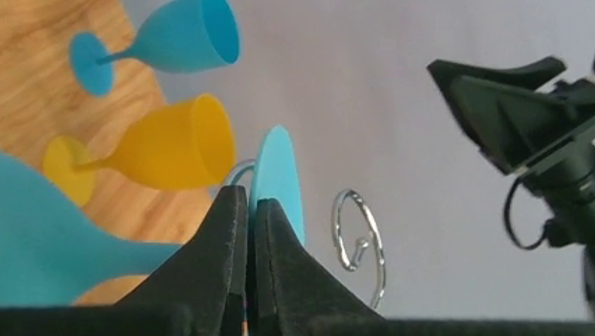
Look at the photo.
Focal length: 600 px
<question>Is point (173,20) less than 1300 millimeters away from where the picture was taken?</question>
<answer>Yes</answer>
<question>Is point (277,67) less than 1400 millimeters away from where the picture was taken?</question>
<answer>Yes</answer>
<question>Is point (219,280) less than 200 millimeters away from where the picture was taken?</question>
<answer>Yes</answer>
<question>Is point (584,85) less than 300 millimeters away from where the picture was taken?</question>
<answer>No</answer>
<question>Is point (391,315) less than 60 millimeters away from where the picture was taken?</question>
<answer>Yes</answer>
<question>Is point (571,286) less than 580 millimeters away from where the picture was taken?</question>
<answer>No</answer>
